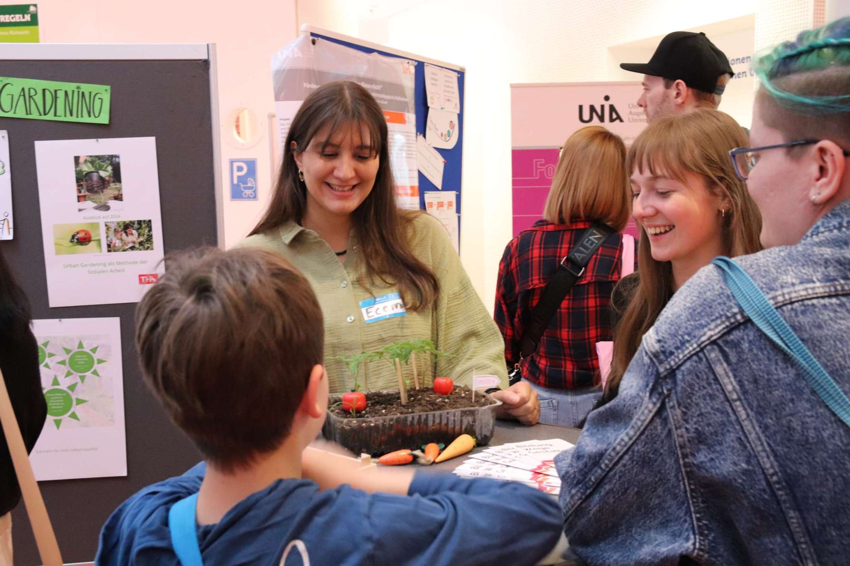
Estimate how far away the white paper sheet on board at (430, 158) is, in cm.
336.9
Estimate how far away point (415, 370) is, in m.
1.590
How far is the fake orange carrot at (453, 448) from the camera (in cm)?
137.7
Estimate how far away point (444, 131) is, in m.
3.410
